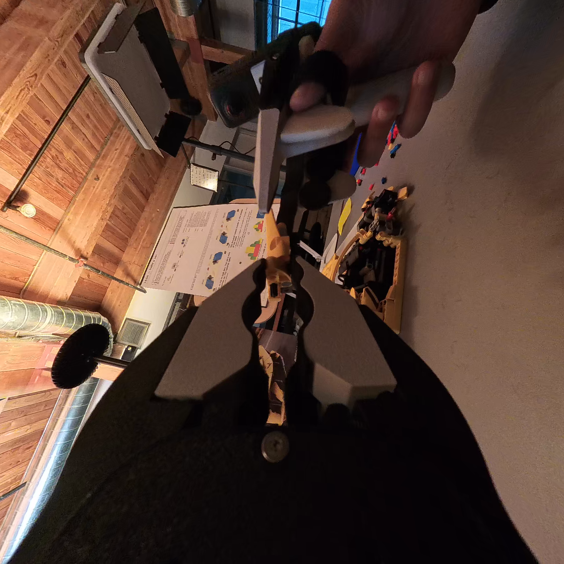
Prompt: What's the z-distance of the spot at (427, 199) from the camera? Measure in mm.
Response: Somewhere near 233 mm.

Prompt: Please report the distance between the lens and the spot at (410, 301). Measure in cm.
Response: Estimated at 21.9 cm.

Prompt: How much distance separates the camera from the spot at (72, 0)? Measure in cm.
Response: 202.6 cm, roughly.

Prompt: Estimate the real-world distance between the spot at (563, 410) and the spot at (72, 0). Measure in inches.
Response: About 144.2 in, straight-line.

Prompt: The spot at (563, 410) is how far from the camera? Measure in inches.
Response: Somewhere near 3.7 in.

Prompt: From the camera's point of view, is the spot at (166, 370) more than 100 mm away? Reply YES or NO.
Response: NO

